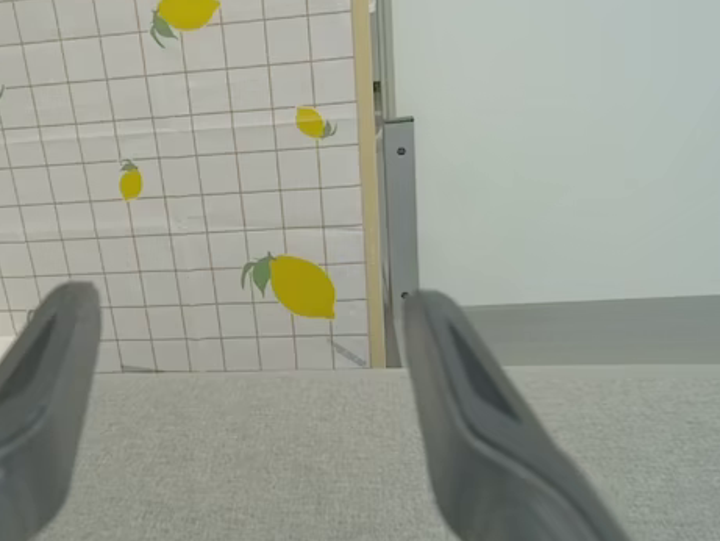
(1) Now determine: point (x=545, y=319) or point (x=264, y=530), which is farther from the camera?
Solution: Point (x=545, y=319)
(2) What's the z-distance of point (x=594, y=133) from the camera?
Solution: 110.7 cm
(3) Work out how far point (x=177, y=487) is from the camera's viewpoint.
Solution: 37.7 cm
(4) What distance is there between point (x=177, y=487) and point (x=472, y=35)?
Solution: 83.1 cm
